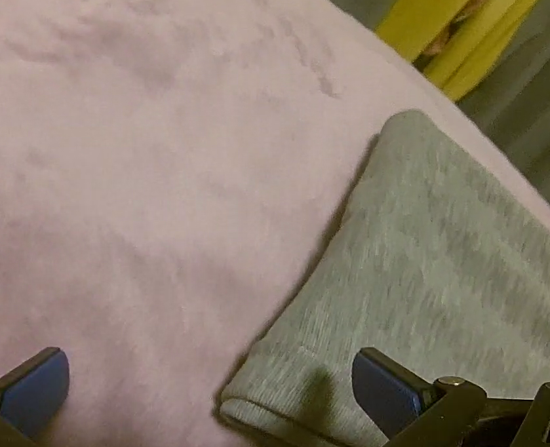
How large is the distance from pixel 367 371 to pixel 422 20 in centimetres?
113.2

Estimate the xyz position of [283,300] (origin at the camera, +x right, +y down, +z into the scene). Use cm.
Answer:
(0.5, 3.8, 24.6)

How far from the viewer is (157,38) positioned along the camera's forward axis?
31.0cm

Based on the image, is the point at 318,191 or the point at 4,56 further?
the point at 318,191

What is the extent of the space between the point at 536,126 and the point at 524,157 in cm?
9.7

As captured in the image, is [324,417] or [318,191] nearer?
[324,417]

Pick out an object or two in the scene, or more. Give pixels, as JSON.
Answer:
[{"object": "grey sweatpants", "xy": [443, 274]}]

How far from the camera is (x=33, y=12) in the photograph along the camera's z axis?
263mm

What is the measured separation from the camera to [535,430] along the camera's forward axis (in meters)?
0.073

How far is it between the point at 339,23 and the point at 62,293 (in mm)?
438

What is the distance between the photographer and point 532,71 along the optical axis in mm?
1109

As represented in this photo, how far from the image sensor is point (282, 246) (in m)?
0.265

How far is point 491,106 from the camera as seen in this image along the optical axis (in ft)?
3.938

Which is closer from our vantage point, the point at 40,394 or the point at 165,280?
the point at 40,394

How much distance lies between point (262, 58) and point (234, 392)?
0.255 m

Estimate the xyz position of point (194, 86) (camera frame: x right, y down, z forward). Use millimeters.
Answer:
(-50, -87, 303)

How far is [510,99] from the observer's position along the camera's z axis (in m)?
1.170

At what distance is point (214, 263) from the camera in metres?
0.235
